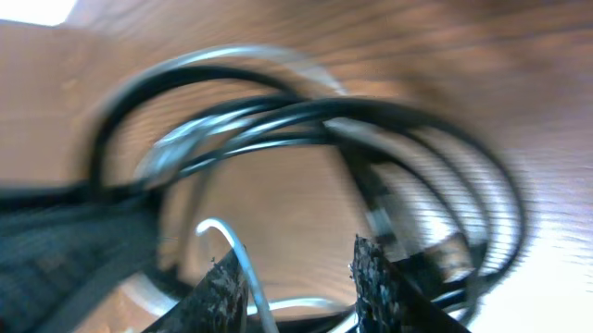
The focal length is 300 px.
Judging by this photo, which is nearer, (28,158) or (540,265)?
(540,265)

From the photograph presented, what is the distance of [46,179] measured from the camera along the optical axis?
0.72 meters

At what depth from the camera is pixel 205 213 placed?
417 millimetres

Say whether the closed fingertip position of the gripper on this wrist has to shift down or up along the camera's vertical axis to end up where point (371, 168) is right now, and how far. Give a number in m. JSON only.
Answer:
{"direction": "up", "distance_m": 0.032}

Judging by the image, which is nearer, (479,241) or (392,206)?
(479,241)

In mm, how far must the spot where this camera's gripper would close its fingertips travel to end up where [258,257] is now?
278

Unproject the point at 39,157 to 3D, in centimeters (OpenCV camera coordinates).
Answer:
(-61.2, -1.8, 71.6)

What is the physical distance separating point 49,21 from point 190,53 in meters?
0.57

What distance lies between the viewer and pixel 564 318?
7.08 inches

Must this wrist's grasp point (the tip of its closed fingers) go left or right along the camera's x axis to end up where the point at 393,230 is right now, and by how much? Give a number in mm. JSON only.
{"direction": "right", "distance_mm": 78}

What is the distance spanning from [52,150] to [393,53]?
0.85m

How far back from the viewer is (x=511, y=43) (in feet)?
0.56

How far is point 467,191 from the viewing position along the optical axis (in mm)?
201

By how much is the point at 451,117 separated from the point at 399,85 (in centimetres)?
4.3

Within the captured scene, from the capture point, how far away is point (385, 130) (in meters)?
0.22

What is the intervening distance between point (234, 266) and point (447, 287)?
18.8cm

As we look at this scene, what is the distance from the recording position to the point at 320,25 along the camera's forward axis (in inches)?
9.79

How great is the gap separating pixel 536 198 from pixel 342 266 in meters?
0.16

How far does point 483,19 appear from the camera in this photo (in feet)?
0.58

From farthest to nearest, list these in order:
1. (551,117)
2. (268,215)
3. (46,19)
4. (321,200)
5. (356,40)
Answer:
1. (46,19)
2. (268,215)
3. (321,200)
4. (356,40)
5. (551,117)

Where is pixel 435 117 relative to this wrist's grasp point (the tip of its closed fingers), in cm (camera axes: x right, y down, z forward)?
(9.7, -6.7, 11.1)

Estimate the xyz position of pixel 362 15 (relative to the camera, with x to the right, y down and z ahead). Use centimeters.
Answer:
(5.2, -11.3, 22.4)

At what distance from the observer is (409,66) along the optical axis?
0.21m

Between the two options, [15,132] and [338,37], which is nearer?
[338,37]

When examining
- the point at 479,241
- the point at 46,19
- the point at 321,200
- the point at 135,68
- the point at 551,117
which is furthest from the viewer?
the point at 46,19

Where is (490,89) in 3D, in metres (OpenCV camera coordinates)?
(0.120, -0.047, 0.182)

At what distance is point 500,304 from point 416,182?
97 millimetres
